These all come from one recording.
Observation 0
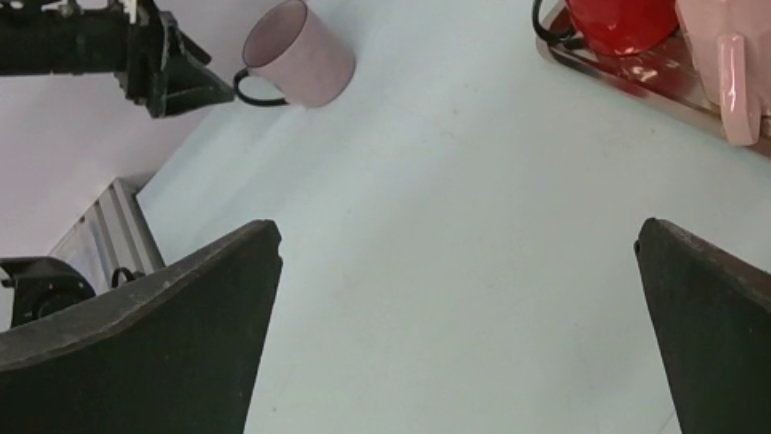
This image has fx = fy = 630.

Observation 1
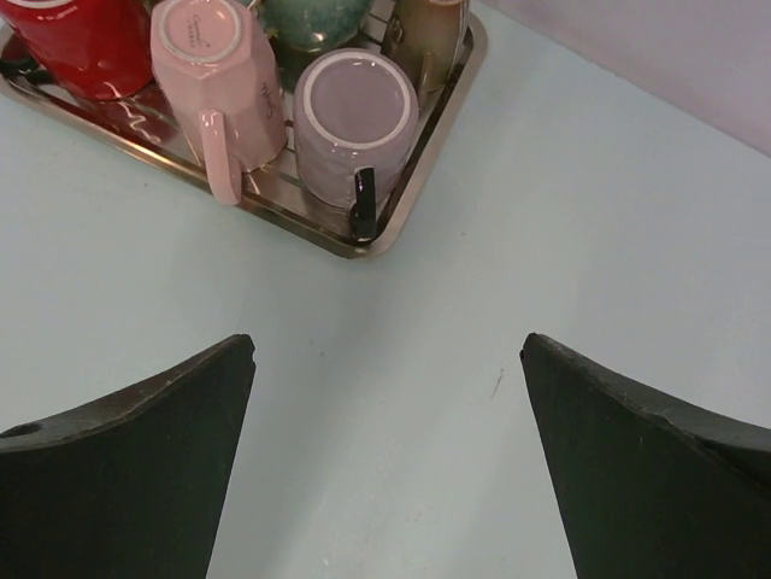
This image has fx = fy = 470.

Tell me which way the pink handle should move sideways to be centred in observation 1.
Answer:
right
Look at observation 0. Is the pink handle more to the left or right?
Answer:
right
